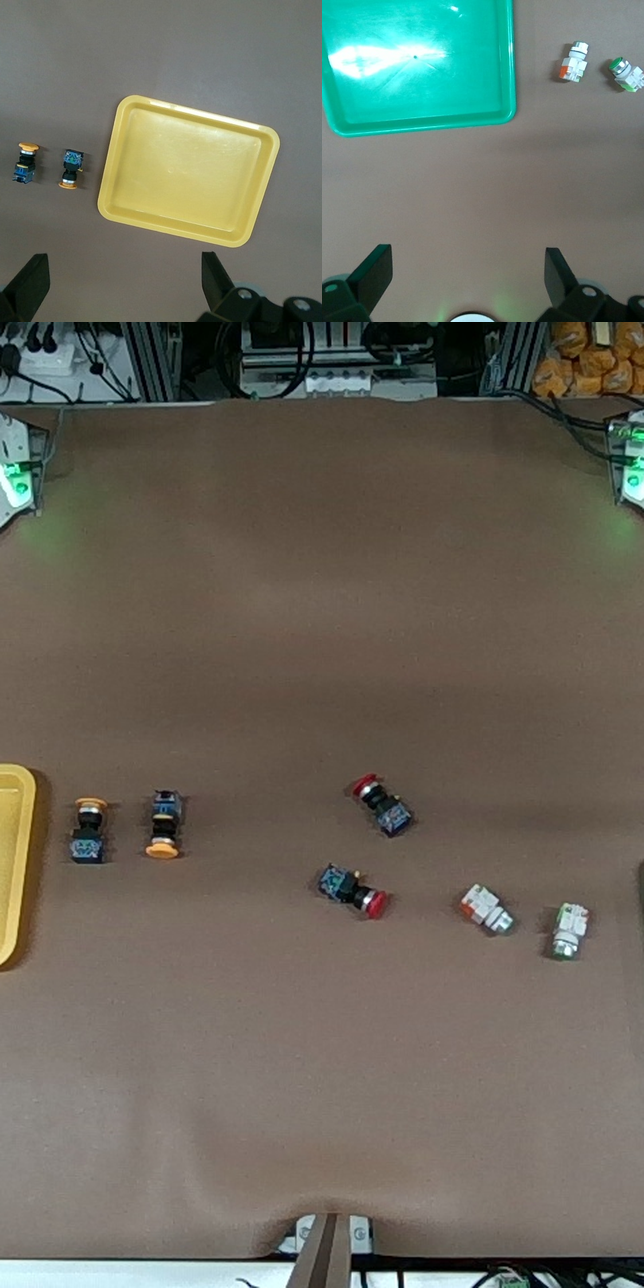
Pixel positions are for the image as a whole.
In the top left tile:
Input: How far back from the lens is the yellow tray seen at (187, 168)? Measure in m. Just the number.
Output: 0.560
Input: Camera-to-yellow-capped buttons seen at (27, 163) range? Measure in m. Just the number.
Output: 0.516
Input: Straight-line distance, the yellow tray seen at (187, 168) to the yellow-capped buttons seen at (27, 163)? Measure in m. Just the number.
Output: 0.335
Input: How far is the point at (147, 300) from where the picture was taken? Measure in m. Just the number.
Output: 0.605
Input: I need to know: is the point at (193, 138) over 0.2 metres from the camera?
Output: Yep.
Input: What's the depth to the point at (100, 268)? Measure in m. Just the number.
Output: 0.588
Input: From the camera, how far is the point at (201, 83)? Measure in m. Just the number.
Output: 0.535
